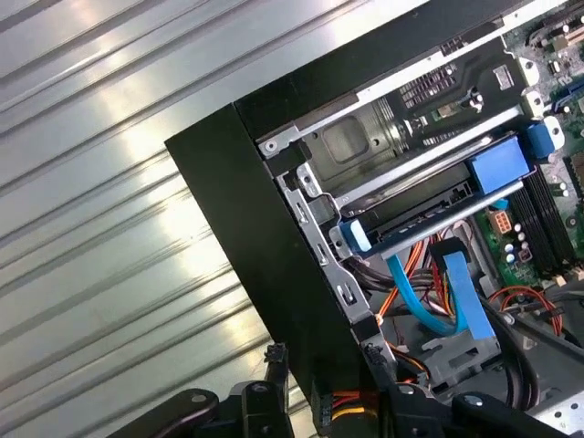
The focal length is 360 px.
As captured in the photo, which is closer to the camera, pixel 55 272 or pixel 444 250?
pixel 444 250

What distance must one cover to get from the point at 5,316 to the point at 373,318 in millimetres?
348

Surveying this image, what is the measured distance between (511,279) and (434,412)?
297 mm

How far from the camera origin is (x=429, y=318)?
20.9 cm

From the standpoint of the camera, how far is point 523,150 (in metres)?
0.186

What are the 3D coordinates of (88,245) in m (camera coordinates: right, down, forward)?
(-0.190, 0.021, 0.333)

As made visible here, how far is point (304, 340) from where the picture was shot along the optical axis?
0.173m

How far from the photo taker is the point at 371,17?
1.057ft

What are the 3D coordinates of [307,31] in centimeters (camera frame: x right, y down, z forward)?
(1.3, -17.2, 32.1)

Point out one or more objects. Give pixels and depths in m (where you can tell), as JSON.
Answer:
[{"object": "blue cables", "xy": [411, 298]}, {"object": "disk", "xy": [429, 199], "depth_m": 0.189}]

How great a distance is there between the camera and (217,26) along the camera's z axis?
31.7 cm

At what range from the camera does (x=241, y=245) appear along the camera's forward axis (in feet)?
0.546

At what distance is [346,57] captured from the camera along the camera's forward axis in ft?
0.521

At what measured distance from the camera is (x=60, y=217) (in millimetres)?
328

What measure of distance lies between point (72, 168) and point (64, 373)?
198 mm

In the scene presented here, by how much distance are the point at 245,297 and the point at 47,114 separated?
0.797 ft

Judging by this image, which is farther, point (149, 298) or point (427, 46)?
point (149, 298)
